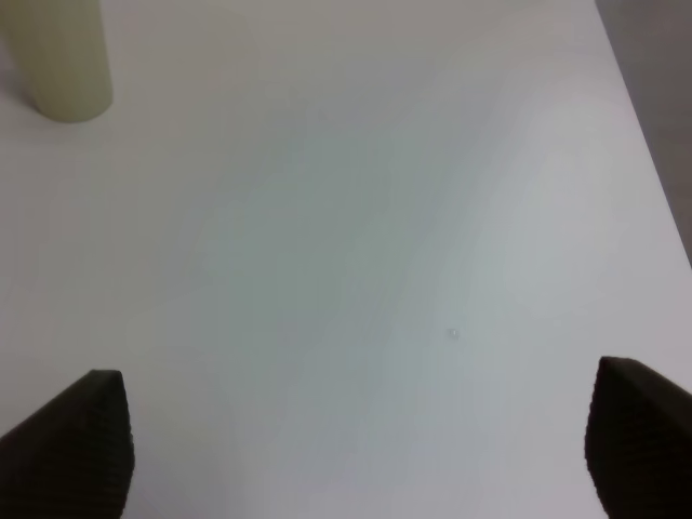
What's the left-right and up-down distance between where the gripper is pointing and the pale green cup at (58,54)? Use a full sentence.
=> Getting the TCP in line with the pale green cup at (58,54) takes 0.181 metres to the left and 0.038 metres up.
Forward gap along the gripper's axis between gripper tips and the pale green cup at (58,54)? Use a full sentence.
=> Counting only the direction the gripper points, the pale green cup at (58,54) is ahead of the jaw tips by 0.332 metres.
